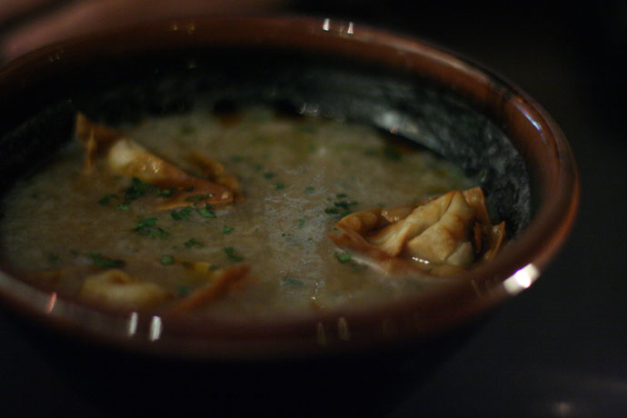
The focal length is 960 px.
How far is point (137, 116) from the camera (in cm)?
34.3
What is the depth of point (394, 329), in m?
0.208
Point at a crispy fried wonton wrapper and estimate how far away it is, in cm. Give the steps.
Position in the image: (424, 234)
Edges: (332, 240), (504, 229)
Span in the image = sqrt((504 - 332)**2 + (240 - 229)**2) = 172 px
True span ~ 5.0 cm
Depth = focal length * true span / span in the image = 960 * 5.0 / 172 = 27.9 cm
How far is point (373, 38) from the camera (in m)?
0.332
